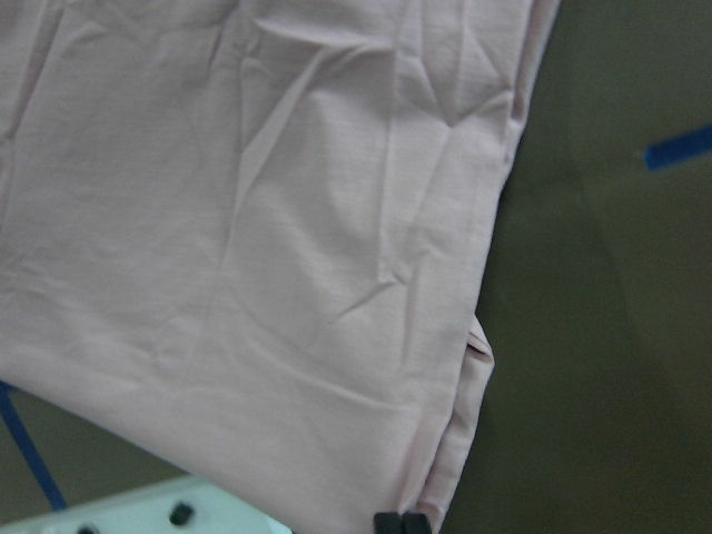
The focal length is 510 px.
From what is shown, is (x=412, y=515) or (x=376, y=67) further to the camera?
(x=376, y=67)

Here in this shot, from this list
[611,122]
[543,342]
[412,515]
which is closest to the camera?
[412,515]

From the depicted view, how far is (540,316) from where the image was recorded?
222 mm

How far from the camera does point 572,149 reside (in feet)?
0.675

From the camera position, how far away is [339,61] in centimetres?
21.1

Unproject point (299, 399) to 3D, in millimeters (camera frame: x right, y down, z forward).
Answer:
(-25, 59, 226)

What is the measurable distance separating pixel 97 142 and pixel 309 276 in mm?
116

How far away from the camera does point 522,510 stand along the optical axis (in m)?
0.242

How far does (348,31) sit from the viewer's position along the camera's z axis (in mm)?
209

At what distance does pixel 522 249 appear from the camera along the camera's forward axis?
0.217 metres

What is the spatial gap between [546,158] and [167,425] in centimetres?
20.4

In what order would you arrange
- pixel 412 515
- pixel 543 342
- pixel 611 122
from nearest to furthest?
1. pixel 412 515
2. pixel 611 122
3. pixel 543 342

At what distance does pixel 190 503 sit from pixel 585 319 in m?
0.216

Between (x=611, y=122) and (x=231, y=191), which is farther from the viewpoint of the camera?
(x=231, y=191)

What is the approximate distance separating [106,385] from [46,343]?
0.041 metres

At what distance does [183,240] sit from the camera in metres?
0.240

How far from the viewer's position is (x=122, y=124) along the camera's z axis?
232 millimetres

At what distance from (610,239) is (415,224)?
0.261 ft

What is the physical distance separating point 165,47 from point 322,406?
169 mm

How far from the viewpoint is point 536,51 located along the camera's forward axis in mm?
199

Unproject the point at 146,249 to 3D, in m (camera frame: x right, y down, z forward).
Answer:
(-0.100, -0.007, 0.244)

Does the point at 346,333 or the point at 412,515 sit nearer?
the point at 412,515

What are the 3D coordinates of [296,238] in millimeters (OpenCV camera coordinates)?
(-27, -12, 229)
